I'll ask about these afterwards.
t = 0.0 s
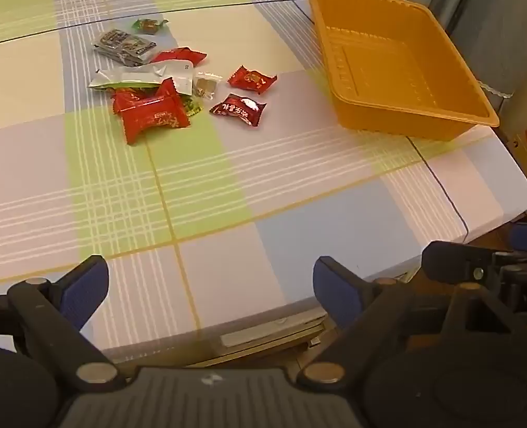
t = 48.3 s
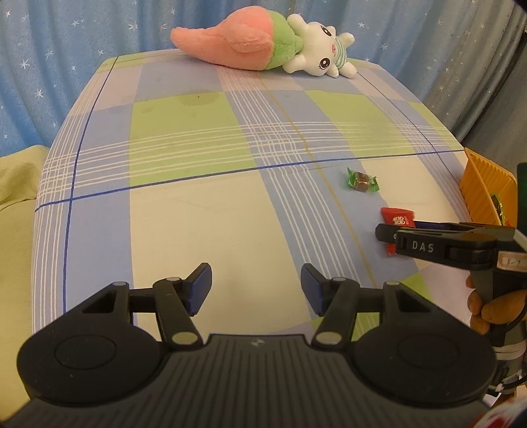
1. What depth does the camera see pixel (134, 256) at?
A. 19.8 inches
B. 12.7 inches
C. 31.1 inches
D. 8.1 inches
D
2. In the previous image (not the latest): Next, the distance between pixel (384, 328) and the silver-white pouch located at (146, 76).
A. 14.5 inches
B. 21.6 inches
A
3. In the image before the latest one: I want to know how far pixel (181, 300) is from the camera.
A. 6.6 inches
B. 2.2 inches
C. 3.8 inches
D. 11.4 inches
D
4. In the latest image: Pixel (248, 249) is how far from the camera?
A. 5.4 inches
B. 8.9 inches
B
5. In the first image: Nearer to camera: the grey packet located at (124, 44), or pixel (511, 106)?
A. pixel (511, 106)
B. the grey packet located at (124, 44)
B
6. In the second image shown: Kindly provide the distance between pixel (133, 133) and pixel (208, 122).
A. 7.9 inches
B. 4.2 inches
B
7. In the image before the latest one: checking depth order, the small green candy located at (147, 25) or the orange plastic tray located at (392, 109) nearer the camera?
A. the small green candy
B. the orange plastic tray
B
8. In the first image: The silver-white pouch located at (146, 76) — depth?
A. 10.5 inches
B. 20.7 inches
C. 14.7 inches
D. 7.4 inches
C
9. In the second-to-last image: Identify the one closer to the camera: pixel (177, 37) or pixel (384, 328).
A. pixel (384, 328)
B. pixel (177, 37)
A
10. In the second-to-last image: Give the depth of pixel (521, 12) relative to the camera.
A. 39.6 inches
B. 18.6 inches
A
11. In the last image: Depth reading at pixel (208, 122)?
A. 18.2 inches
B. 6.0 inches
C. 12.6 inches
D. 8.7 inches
C
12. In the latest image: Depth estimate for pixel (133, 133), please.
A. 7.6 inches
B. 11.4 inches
B
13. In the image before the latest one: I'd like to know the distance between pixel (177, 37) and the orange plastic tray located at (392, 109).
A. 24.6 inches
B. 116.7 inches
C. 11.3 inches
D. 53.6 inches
C
